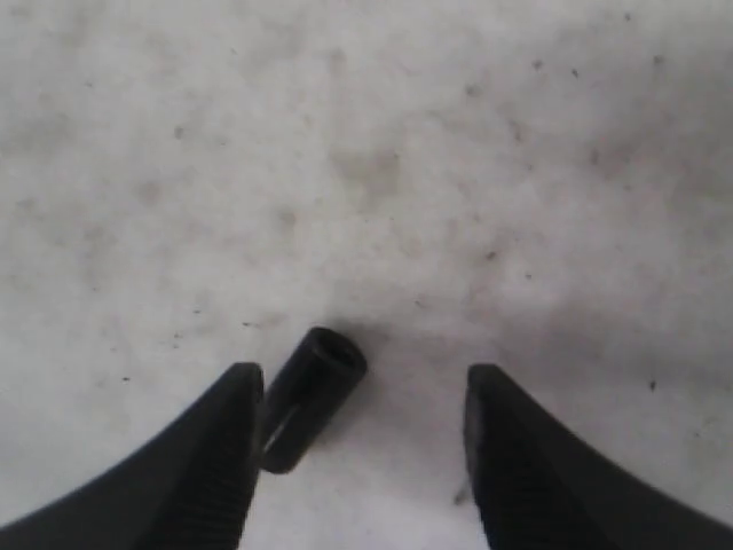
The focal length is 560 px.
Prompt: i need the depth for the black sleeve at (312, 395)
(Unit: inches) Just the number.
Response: 5

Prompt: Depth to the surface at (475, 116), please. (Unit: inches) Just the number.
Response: 5

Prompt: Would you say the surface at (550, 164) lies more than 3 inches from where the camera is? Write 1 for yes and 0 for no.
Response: 1

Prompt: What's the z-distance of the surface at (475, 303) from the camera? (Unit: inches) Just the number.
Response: 5

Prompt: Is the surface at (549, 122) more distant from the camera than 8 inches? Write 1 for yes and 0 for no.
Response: 0

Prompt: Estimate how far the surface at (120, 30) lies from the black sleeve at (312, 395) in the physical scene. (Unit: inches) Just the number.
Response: 4

